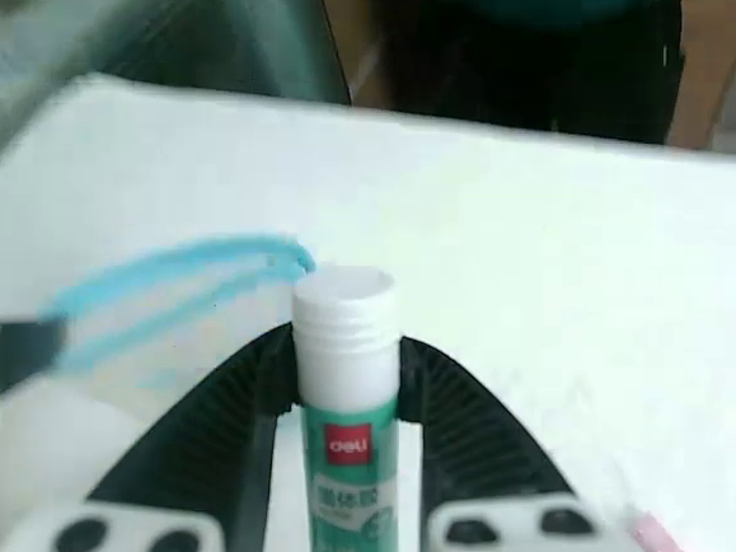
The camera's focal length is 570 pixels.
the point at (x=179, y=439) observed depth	96 mm.
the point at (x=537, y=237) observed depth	480 mm.
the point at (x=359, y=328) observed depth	121 mm.
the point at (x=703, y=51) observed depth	1153 mm.
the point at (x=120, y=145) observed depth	674 mm.
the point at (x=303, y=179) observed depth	578 mm.
